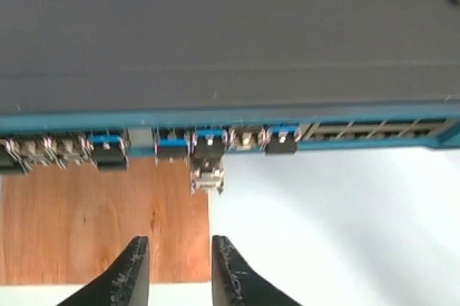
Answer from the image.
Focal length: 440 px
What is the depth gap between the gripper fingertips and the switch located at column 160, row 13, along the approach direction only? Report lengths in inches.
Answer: 3.2
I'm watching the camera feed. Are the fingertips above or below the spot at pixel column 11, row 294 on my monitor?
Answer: Above.
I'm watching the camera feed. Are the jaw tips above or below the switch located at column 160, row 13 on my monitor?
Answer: Below.
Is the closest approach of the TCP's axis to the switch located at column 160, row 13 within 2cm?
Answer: Nope.
